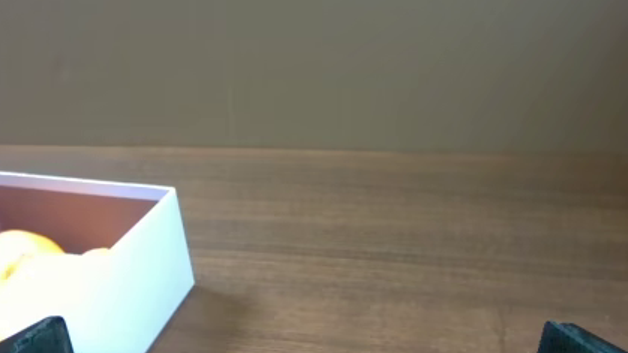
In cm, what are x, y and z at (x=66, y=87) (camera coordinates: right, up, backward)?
(-33.8, 12.2, -66.3)

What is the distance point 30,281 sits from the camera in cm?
30.4

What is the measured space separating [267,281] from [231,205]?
14.0 centimetres

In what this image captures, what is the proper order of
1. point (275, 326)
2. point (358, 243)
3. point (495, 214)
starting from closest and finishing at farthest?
point (275, 326) → point (358, 243) → point (495, 214)

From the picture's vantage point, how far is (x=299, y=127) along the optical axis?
0.641 meters

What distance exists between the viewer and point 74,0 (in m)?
0.604

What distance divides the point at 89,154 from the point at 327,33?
367 mm

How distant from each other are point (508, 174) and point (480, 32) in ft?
0.550

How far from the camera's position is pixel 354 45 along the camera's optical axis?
579 mm

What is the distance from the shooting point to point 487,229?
0.463 metres

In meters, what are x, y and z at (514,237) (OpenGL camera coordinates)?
(0.186, -0.056, -0.449)

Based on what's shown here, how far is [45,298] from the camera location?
294 millimetres

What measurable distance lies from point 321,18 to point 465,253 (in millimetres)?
317

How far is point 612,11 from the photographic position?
52.1cm

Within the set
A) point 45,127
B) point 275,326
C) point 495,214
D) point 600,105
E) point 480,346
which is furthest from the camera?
point 45,127

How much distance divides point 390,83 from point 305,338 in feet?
1.152

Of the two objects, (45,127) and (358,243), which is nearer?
(358,243)

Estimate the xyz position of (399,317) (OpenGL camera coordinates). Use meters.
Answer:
(0.064, -0.106, -0.365)

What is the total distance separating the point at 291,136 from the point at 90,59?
0.284 metres

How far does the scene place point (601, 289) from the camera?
38.1 centimetres

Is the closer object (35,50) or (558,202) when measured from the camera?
(558,202)

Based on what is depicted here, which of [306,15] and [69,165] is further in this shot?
[69,165]

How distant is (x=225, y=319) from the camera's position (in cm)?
37.2
